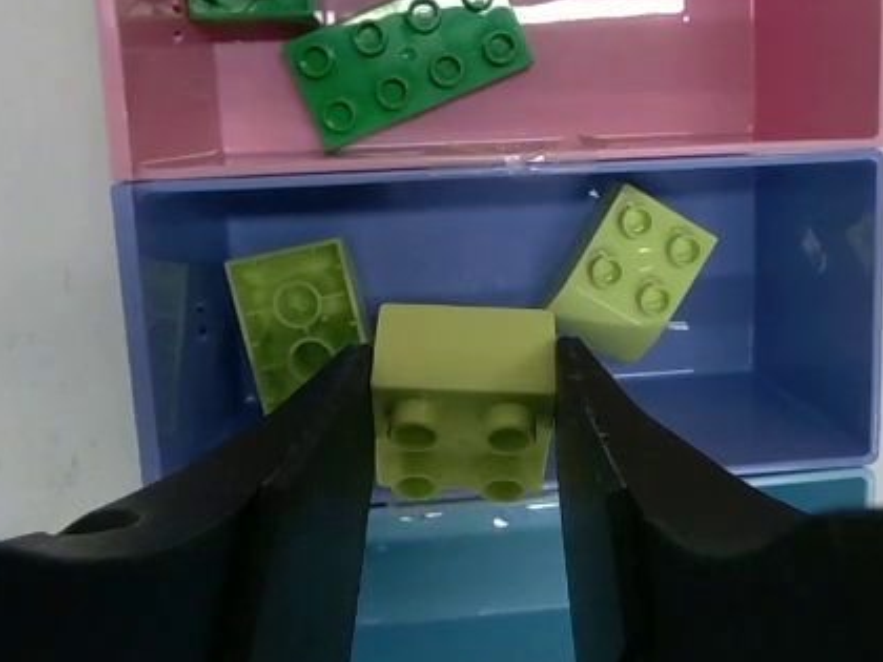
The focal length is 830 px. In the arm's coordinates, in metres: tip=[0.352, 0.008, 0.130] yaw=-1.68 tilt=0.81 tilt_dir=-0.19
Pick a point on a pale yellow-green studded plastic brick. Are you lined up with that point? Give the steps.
Pale yellow-green studded plastic brick: pixel (461, 366)
Going straight down, the gripper lands at: (467, 359)
Gap right in the picture ≈ -0.001 m
Gap up in the picture ≈ 0.001 m
Picture right, in the arm's axes = (cos(yaw), sin(yaw)) = (cos(-1.68), sin(-1.68)) = (-0.109, -0.994)
Picture up, in the arm's axes = (-sin(yaw), cos(yaw)) = (0.994, -0.109)
Move = gap right × picture right + gap up × picture up = -0.001 × (-0.109, -0.994) + 0.001 × (0.994, -0.109) = (0.001, 0.001) m
New position = tip + move = (0.352, 0.008) + (0.001, 0.001) = (0.353, 0.009) m
Length of the move = √(0.001² + 0.001²) = 0.001 m
Lined up (within 0.02 m)? 0.001 < 0.02, so yes
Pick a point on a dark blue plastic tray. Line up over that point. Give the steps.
Dark blue plastic tray: pixel (131, 305)
Going straight down, the gripper lands at: (467, 359)
Gap right in the picture ≈ -0.067 m
Gap up in the picture ≈ 0.008 m
Picture right, in the arm's axes = (cos(yaw), sin(yaw)) = (cos(-1.68), sin(-1.68)) = (-0.109, -0.994)
Picture up, in the arm's axes = (-sin(yaw), cos(yaw)) = (0.994, -0.109)
Move = gap right × picture right + gap up × picture up = -0.067 × (-0.109, -0.994) + 0.008 × (0.994, -0.109) = (0.015, 0.066) m
New position = tip + move = (0.352, 0.008) + (0.015, 0.066) = (0.367, 0.074) m
Length of the move = √(0.015² + 0.066²) = 0.068 m
Already lined up (within 0.02 m)? 0.068 ≥ 0.02, so no
